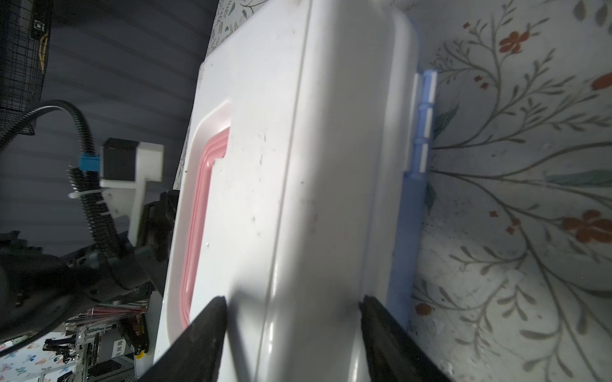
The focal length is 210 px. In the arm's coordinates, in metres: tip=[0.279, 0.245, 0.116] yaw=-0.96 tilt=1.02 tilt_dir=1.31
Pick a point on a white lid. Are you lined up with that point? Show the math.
White lid: pixel (298, 149)
Where the gripper would land, going straight down: (293, 308)
Offset right in the image ≈ 0.025 m
Offset up in the image ≈ 0.055 m
Image right, in the arm's axes = (cos(yaw), sin(yaw)) = (cos(-0.96), sin(-0.96)) = (0.574, -0.819)
Image up, in the arm's axes = (-sin(yaw), cos(yaw)) = (0.819, 0.574)
Move = offset right × image right + offset up × image up = 0.025 × (0.574, -0.819) + 0.055 × (0.819, 0.574) = (0.059, 0.011) m
New position = tip + move = (0.279, 0.245) + (0.059, 0.011) = (0.338, 0.256) m
Length of the move = √(0.059² + 0.011²) = 0.060 m
Lined up (within 0.02 m)? 0.060 ≥ 0.02, so no
